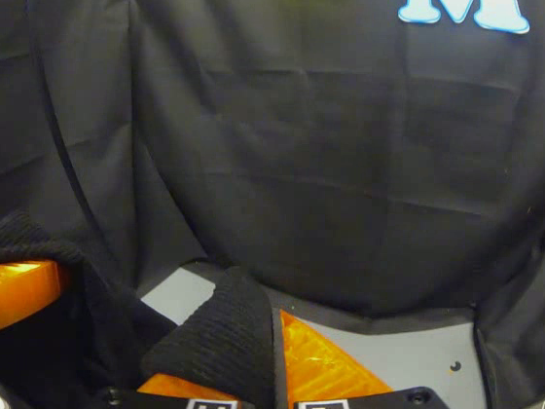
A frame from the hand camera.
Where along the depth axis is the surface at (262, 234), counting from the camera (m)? roughly 1.004 m
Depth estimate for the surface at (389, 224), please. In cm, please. roughly 83.3 cm
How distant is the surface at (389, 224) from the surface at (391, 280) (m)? roughly 0.236 m
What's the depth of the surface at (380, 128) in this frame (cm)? roughly 73.5 cm
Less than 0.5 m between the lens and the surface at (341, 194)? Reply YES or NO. NO
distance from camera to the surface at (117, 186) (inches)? roughly 36.1 in
